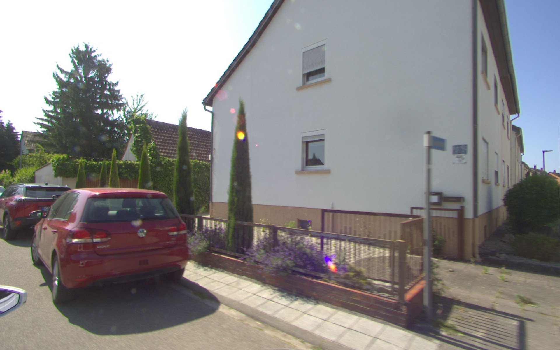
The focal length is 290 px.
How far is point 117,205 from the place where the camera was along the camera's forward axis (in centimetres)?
414

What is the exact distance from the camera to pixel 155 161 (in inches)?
607

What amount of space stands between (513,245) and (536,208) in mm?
2216

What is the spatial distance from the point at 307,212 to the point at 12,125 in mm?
50345

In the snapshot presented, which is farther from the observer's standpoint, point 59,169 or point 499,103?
point 59,169

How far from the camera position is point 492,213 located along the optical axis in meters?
9.30

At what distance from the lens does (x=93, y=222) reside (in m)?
3.60

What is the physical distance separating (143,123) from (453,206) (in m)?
16.7

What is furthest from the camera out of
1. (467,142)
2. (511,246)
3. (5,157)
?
(5,157)

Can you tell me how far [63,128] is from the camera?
32902 mm

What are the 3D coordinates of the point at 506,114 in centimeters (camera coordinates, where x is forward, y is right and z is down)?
(1493, 1178, -331)

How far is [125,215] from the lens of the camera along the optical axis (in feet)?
12.7

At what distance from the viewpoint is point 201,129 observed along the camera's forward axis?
21054 mm

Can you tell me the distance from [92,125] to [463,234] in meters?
43.8

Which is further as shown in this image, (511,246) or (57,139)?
(57,139)

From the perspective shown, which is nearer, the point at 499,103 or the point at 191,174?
the point at 191,174

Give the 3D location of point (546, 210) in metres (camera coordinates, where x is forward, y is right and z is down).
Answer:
(7.73, 7.19, 0.78)

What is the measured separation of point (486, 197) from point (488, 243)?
125cm

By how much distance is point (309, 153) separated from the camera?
375 inches

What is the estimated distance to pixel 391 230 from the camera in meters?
7.38

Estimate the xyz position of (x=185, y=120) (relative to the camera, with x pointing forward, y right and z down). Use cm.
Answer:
(662, -219, -132)

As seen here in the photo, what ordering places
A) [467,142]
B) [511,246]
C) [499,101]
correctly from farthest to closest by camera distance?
[499,101] > [511,246] > [467,142]

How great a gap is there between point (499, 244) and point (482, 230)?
51 centimetres
